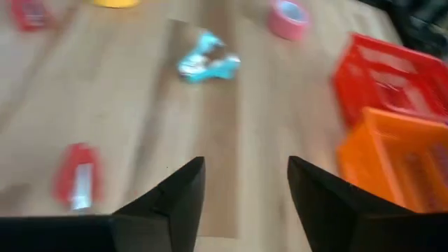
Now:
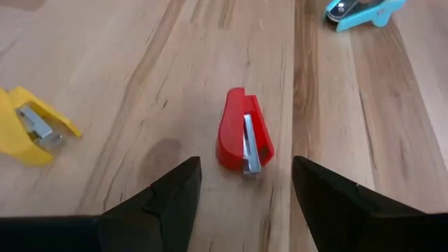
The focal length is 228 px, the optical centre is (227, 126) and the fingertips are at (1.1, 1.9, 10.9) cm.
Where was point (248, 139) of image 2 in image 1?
[78, 184]
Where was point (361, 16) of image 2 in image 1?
[206, 72]
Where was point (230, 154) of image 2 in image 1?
[61, 198]
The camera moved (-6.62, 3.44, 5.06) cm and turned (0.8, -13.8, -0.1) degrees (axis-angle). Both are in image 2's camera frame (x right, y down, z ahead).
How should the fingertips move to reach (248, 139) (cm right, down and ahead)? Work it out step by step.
Match in image 1: (78, 184)
Lens distortion: small
Without the rotation = (78, 184) rotated by (-0.8, 13.8, 0.1) degrees = (146, 180)
Parallax in x = 146 - 248 = -102 px
Pixels from centre = 146 - 227 = -81 px
Depth = (focal length * move right - pixels from centre * move ahead) / parallax = (228 * (-6.62) - (-81) * 5.06) / (-102) = (-1509.36 - (-409.86)) / (-102) = -1099.5 / (-102) = 10.8 cm
Right of the camera = (x - centre x) * depth / focal length = (248 - 227) * 10.8 / 228 = 1.0 cm
Down from the camera = (y - centre y) * depth / focal length = (139 - 126) * 10.8 / 228 = 0.6 cm
From the fingertips = (right, down, depth) - fingertips = (1.0, 0.6, 10.8) - (1.1, 1.9, 10.9) = (-0.1, -1.3, -0.1) cm
Is that point where the fingertips would close? maybe
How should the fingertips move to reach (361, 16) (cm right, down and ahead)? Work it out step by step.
Match in image 1: (206, 72)
Lens distortion: small
Without the rotation = (206, 72) rotated by (-0.8, 13.8, 0.1) degrees = (261, 75)
Parallax in x = 261 - 361 = -100 px
Pixels from centre = 261 - 227 = 34 px
Depth = (focal length * move right - pixels from centre * move ahead) / parallax = (228 * (-6.62) - 34 * 5.06) / (-100) = (-1509.36 - 172.04) / (-100) = -1681.4 / (-100) = 16.8 cm
Right of the camera ~ 10.0 cm
Down from the camera ~ -8.2 cm
From the fingertips = (right, down, depth) - fingertips = (10.0, -8.2, 16.8) - (1.1, 1.9, 10.9) = (8.9, -10.1, 5.9) cm
Is that point where the fingertips would close? no
